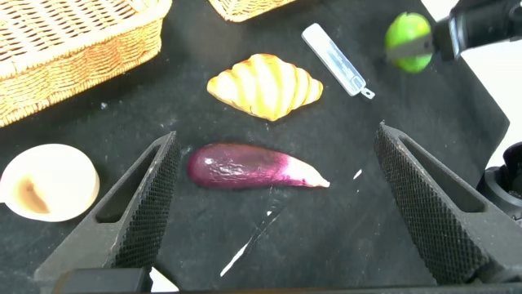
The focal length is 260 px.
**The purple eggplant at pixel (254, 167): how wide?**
I'd estimate 4.0 cm.

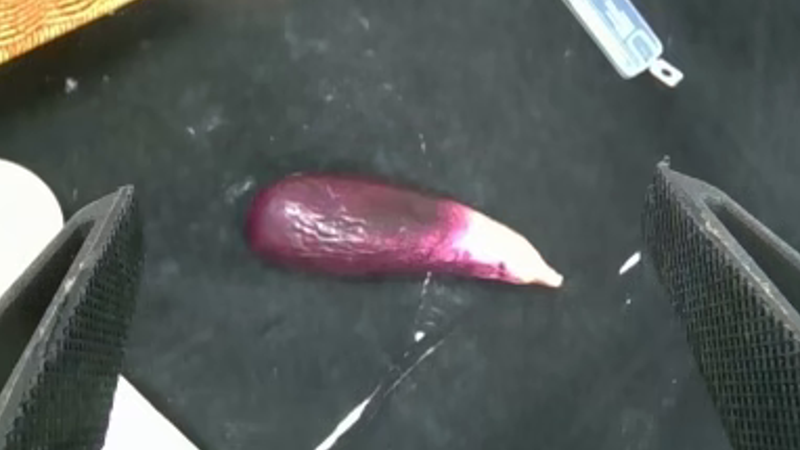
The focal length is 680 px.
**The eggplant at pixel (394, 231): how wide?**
I'd estimate 4.0 cm.

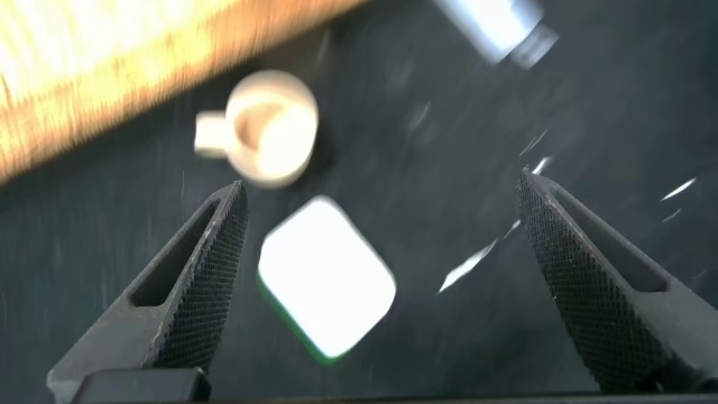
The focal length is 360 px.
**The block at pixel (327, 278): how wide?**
I'd estimate 9.1 cm.

